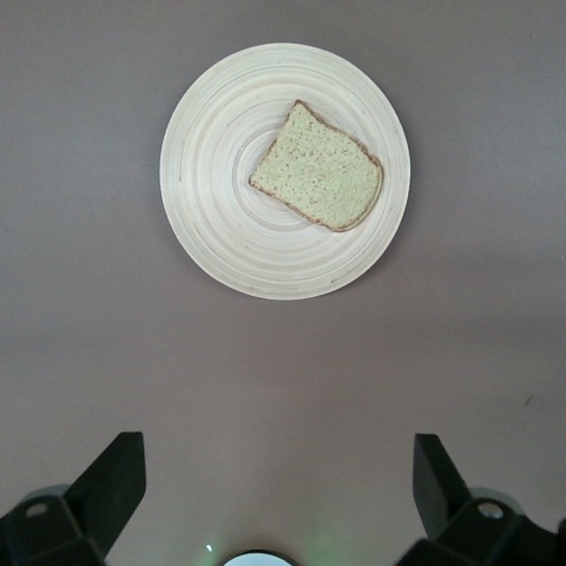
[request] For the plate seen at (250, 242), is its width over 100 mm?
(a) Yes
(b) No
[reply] a
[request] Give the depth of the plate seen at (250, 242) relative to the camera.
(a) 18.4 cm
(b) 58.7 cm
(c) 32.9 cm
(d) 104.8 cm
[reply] b
